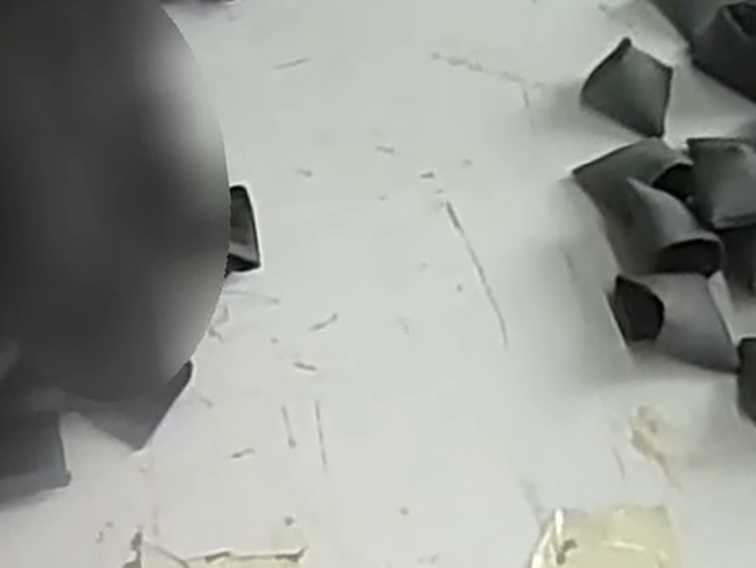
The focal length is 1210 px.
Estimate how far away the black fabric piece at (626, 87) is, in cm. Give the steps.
Opposite edges: (581, 87), (664, 131)
Physical size ~ 4.2 cm
Apparent size = sqrt((664 - 581)**2 + (131 - 87)**2) = 94 px
Depth = focal length * physical size / apparent size = 1210 * 4.2 / 94 = 54.1 cm
